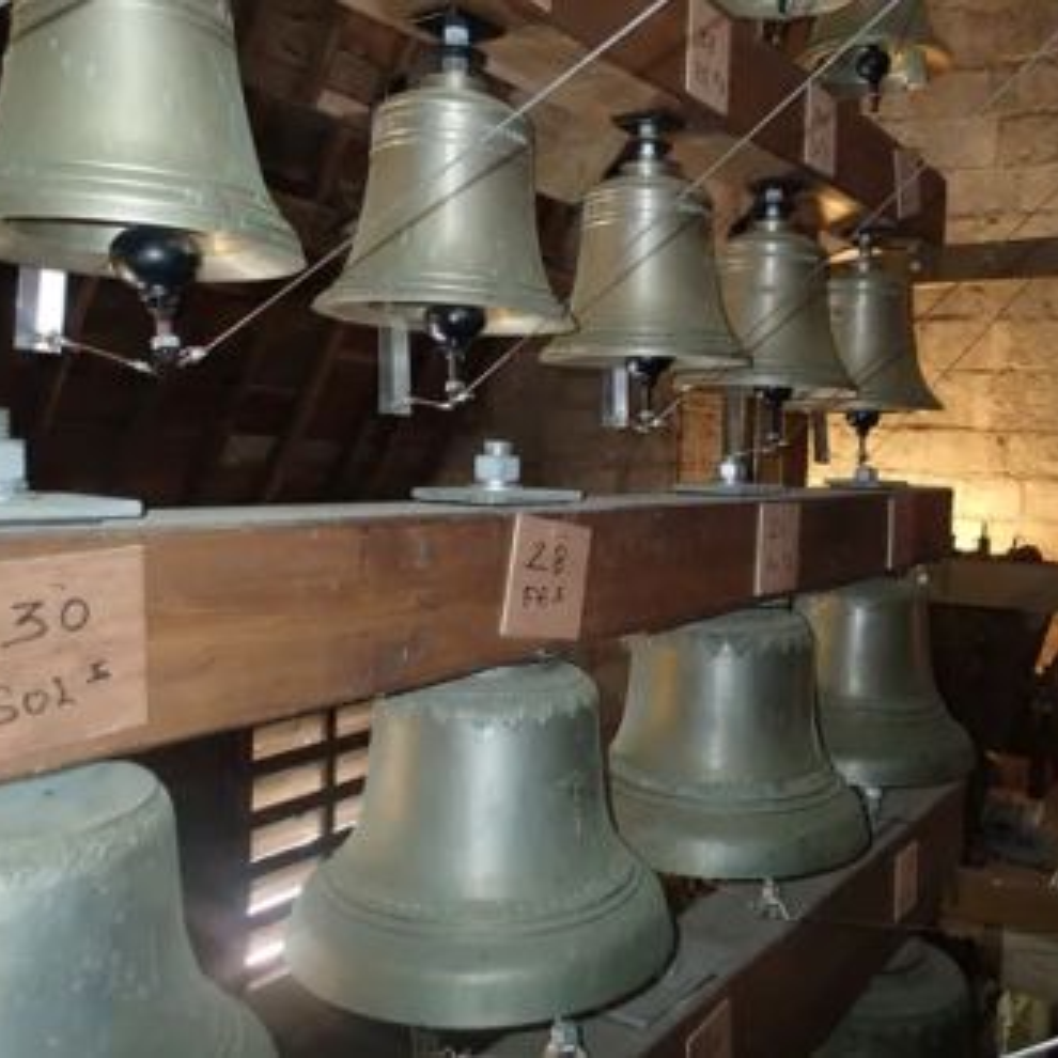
what depth is the large bronze bell at column 482, row 864 at
(in inches) Answer in JSON. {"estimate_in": 47.3}
From where this photo was taken, how far away is the handwritten label at column 46, row 652? (in inches) Answer in JSON. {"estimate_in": 36.0}
Say the depth of the spot at column 668, row 787. (in inches) Answer in JSON. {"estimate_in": 57.6}
Tell me the distance between the large bronze bell at column 482, row 864 and the handwritten label at column 46, row 652. (in inches) Answer in JSON. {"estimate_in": 15.6}
In this photo, does the spot at column 168, row 165 lie less than 20 inches from the point the shot was taken from? Answer in JSON. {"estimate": false}
Measured from the camera, is the spot at column 726, row 703 farther than the spot at column 145, row 152? Answer in JSON. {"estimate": true}
